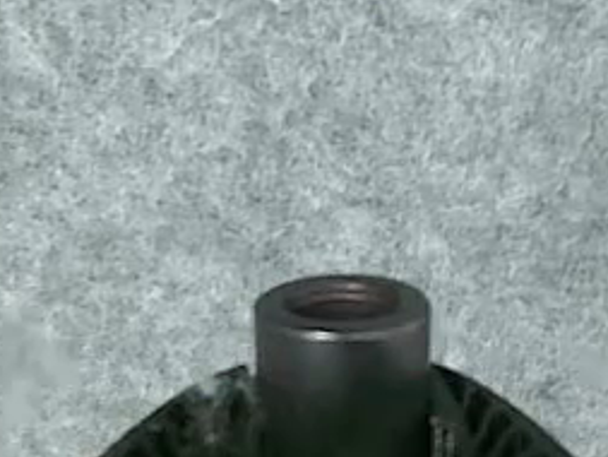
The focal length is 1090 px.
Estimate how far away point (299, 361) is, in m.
0.122
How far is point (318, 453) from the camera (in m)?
0.124
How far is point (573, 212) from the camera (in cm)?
21.7
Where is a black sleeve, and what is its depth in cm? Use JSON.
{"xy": [342, 450], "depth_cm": 12.4}
